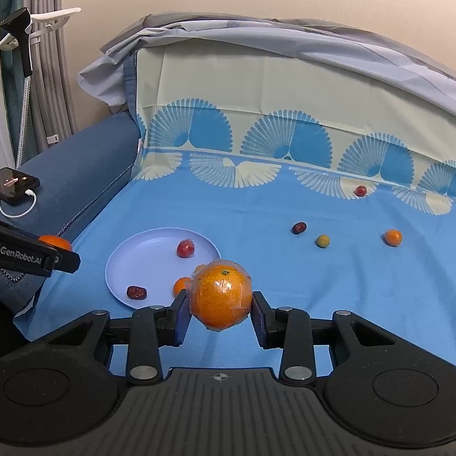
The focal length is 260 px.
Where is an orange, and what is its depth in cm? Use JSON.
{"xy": [220, 288], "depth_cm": 12.7}
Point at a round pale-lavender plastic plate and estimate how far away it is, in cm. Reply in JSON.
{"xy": [146, 262], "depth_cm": 45.6}
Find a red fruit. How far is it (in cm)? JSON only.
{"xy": [185, 249], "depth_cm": 46.1}
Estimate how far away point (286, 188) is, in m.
0.667
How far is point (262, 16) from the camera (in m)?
0.641
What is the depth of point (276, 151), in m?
0.737
